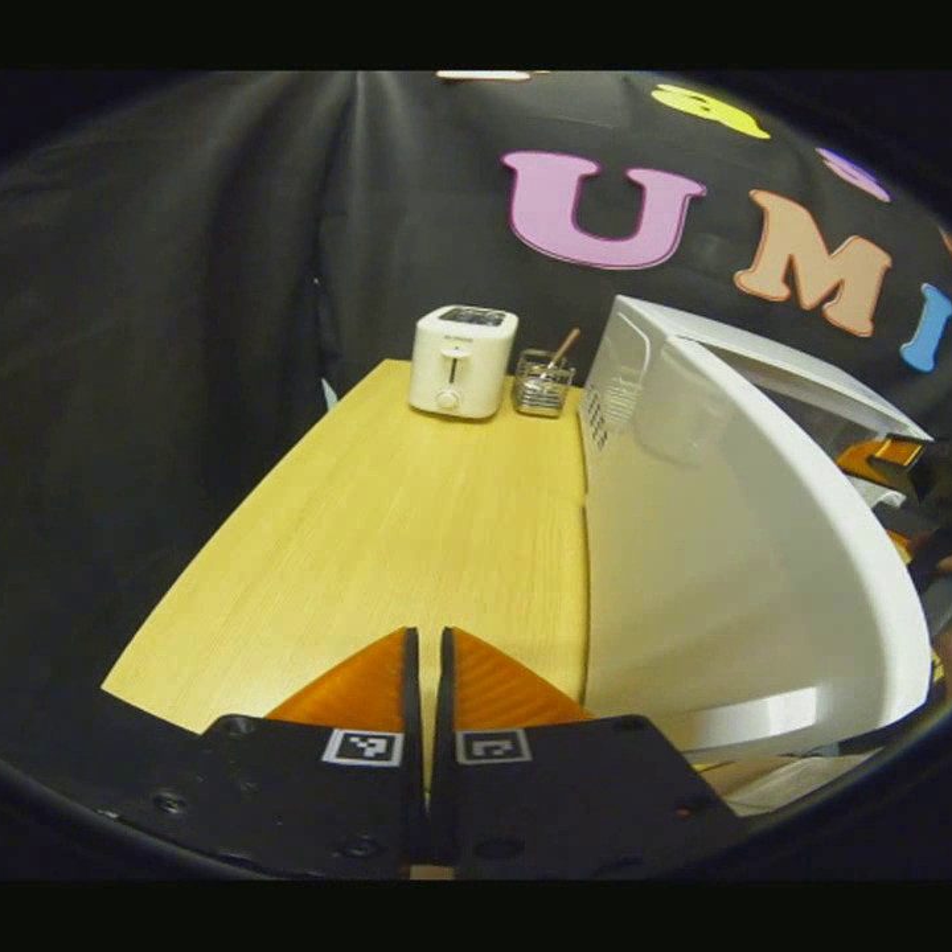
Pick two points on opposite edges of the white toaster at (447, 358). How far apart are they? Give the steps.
True size ≈ 12.2 cm
Opposite edges: (412, 353), (506, 367)
Size in the image = √((506 − 412)² + (367 − 353)²) = 95 px
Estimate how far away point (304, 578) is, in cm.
32.5
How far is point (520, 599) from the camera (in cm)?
33.6
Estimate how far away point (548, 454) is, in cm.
52.2
